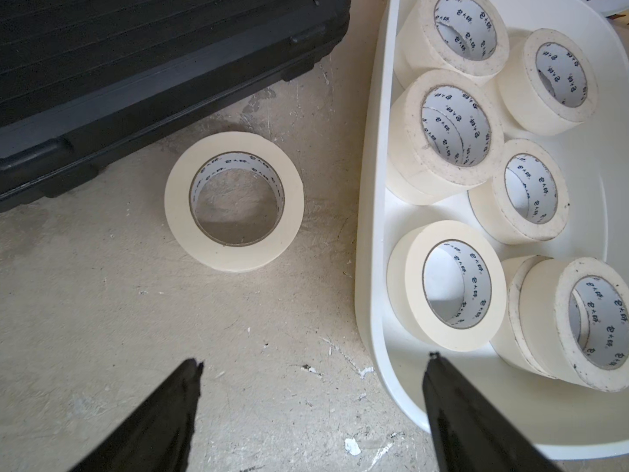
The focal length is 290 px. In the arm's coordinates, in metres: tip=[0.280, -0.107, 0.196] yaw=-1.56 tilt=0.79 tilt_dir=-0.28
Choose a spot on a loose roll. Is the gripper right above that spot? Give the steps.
Loose roll: at (181, 207)
Going straight down, the gripper lands at: (264, 327)
Gap right in the image ≈ -0.075 m
Gap up in the image ≈ 0.092 m
Image right, in the arm's axes = (cos(yaw), sin(yaw)) = (cos(-1.56), sin(-1.56)) = (0.011, -1.000)
Image up, in the arm's axes = (-sin(yaw), cos(yaw)) = (1.000, 0.011)
Move = gap right × image right + gap up × image up = -0.075 × (0.011, -1.000) + 0.092 × (1.000, 0.011) = (0.091, 0.076) m
Target = tip + move = (0.280, -0.107) + (0.091, 0.076) = (0.371, -0.031) m
Length of the move = √(0.091² + 0.076²) = 0.119 m
Lined up (within 0.02 m)? 0.119 ≥ 0.02, so no
